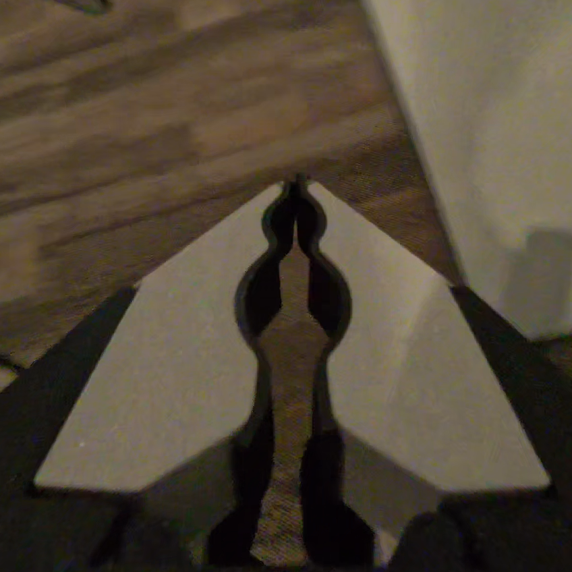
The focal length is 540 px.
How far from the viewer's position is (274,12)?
1510mm

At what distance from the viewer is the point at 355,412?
0.07 meters

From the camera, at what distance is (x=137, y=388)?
0.256 ft

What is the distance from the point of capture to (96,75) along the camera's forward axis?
1.61m

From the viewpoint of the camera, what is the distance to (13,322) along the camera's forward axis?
1347 mm

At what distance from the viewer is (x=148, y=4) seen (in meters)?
1.67

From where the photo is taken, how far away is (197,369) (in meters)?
0.08

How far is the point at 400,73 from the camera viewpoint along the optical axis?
117.2cm
